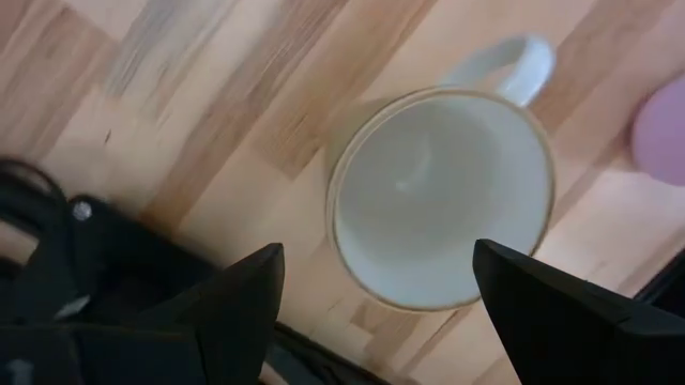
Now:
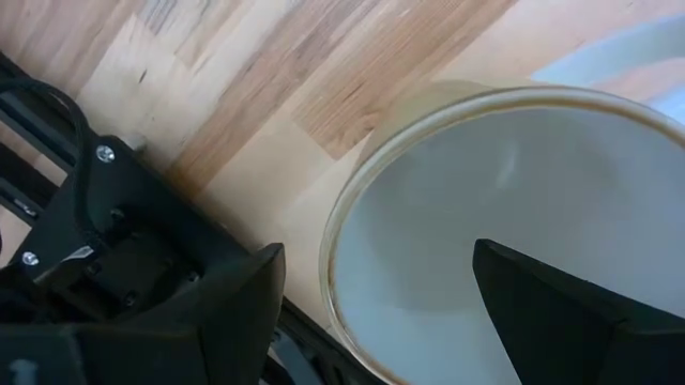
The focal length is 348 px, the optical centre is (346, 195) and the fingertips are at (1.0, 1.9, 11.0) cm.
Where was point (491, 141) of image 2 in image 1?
[410, 140]
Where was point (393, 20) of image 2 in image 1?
[321, 64]
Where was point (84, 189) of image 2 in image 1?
[72, 244]
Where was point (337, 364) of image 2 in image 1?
[327, 364]
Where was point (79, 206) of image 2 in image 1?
[70, 260]
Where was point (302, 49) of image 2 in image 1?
[252, 95]
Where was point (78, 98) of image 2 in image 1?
[40, 167]
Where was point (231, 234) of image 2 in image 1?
[211, 262]
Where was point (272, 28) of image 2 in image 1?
[224, 82]
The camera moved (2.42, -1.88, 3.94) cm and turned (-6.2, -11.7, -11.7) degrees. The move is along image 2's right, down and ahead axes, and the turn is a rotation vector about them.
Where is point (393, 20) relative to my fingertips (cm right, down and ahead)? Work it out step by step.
Same point in image 1: (321, 64)
Lens distortion: small
Corrected for the turn = (321, 64) rotated by (6.2, 11.7, 11.7) degrees = (426, 22)
Disparity in x = 426 - 393 = 33 px
Pixels from centre = 426 - 346 = 80 px
Depth = (focal length * move right - pixels from centre * move ahead) / disparity = (348 * 2.42 - 80 * 3.94) / 33 = (842.16 - 315.2) / 33 = 526.96 / 33 = 16.0 cm
Right of the camera = (x - centre x) * depth / focal length = (393 - 346) * 16.0 / 348 = 2.2 cm
Down from the camera = (y - centre y) * depth / focal length = (20 - 195) * 16.0 / 348 = -8.0 cm
From the fingertips = (right, down, depth) - fingertips = (2.2, -8.0, 16.0) - (1.0, 1.9, 11.0) = (1.2, -9.9, 5.0) cm
Between the fingers? no
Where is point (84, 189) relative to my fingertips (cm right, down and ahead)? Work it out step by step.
Same point in image 1: (72, 244)
Lens distortion: small
Corrected for the turn = (72, 244) rotated by (6.2, 11.7, 11.7) degrees = (172, 160)
Disparity in x = 172 - 84 = 88 px
Pixels from centre = 172 - 346 = -174 px
Depth = (focal length * move right - pixels from centre * move ahead) / disparity = (348 * 2.42 - (-174) * 3.94) / 88 = (842.16 - (-685.56)) / 88 = 1527.72 / 88 = 17.4 cm
Right of the camera ≈ -13.3 cm
Down from the camera ≈ -0.3 cm
From the fingertips = (right, down, depth) - fingertips = (-13.3, -0.3, 17.4) - (1.0, 1.9, 11.0) = (-14.3, -2.2, 6.4) cm
Between the fingers? no
